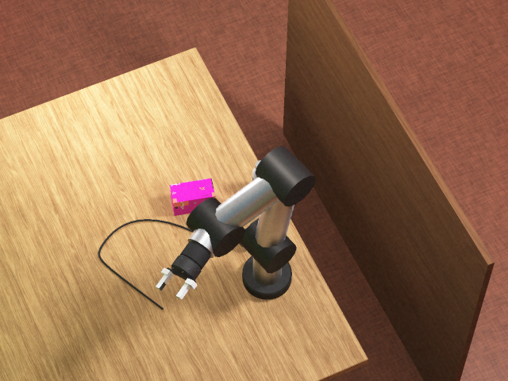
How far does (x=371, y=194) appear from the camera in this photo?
4774 mm

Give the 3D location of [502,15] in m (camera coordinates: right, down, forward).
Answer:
(0.922, -0.648, 5.752)

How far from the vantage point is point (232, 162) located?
15.016ft

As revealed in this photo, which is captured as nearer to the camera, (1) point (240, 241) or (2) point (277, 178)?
(2) point (277, 178)

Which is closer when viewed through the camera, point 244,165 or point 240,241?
point 240,241

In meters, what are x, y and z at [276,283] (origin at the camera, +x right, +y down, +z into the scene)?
(0.063, 0.260, 4.329)

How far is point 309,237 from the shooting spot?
5255 mm

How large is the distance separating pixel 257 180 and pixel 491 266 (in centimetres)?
66.2

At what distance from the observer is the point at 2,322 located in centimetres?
429.9

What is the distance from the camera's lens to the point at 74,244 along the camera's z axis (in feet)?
14.534

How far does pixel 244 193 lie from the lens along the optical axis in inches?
156.83

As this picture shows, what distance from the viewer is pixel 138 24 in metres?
5.718

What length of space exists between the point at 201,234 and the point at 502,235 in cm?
159.4

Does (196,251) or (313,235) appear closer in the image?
(196,251)

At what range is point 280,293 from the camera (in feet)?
14.200

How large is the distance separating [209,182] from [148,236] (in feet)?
0.765

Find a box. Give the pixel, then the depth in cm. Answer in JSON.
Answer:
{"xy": [190, 195], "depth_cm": 443.0}

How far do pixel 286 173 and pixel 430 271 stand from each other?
0.788 m
